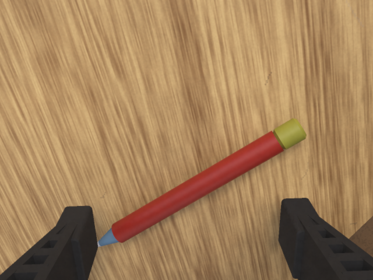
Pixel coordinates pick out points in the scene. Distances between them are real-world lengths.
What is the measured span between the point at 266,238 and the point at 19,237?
11.0 centimetres

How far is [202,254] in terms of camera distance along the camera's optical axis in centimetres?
16.8

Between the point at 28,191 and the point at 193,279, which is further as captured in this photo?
the point at 193,279

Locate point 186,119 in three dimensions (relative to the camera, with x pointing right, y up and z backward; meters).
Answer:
(0.000, 0.008, -0.141)

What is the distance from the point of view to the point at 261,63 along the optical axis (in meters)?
0.132

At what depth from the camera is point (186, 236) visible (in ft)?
0.538

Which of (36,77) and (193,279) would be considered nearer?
(36,77)

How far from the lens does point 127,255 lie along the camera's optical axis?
16.8 cm

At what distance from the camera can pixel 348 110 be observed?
14.0 cm

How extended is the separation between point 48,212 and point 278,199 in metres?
0.099

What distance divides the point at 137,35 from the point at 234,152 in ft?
0.186

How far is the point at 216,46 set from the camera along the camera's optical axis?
0.129 metres

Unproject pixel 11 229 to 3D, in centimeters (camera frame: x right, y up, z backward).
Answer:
(-7.7, -4.0, -16.1)

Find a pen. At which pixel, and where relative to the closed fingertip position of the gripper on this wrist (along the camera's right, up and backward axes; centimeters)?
[206, 182], offset (0.7, 1.7, 0.2)

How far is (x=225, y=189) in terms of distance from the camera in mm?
154

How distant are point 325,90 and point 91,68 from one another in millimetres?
86

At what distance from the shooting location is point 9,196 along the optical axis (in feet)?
0.506
